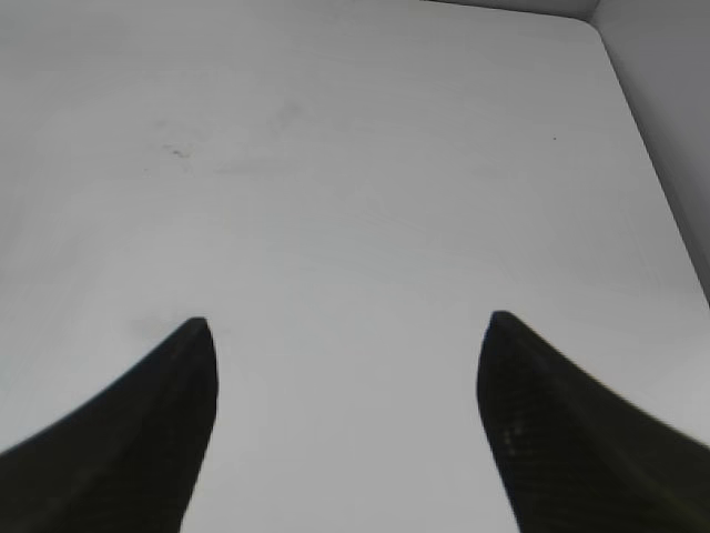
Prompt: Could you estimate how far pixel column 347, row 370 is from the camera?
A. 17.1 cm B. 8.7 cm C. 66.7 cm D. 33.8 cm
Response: D. 33.8 cm

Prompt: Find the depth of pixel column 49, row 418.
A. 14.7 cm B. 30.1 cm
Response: B. 30.1 cm

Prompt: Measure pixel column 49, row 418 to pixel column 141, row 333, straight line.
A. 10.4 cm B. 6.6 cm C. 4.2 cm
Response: B. 6.6 cm

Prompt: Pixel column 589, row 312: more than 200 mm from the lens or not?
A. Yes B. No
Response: A. Yes

